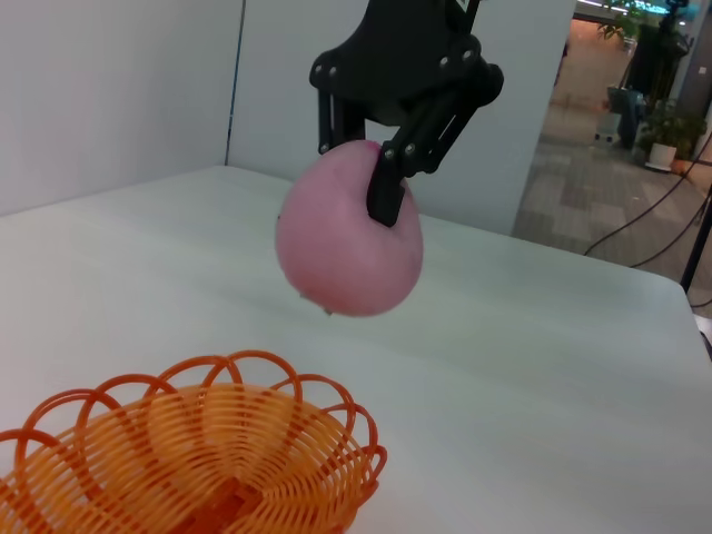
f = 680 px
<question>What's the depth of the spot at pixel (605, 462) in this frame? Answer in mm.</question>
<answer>365 mm</answer>
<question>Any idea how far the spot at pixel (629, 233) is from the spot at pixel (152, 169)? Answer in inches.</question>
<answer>114.1 in</answer>
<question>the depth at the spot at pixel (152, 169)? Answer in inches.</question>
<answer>28.8 in</answer>
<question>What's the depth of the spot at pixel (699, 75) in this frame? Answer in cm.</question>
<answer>427.3 cm</answer>
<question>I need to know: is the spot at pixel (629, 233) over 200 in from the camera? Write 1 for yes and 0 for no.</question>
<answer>0</answer>
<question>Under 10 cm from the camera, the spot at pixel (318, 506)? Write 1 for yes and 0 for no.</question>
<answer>0</answer>
